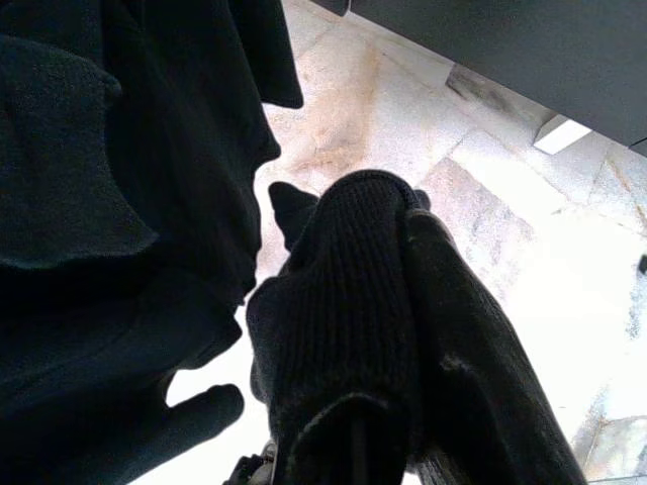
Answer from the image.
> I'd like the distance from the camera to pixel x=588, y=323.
About 67.9cm
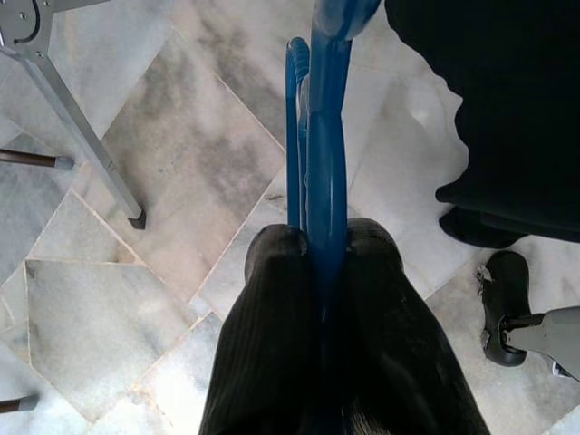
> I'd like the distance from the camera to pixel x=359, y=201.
About 63.4cm
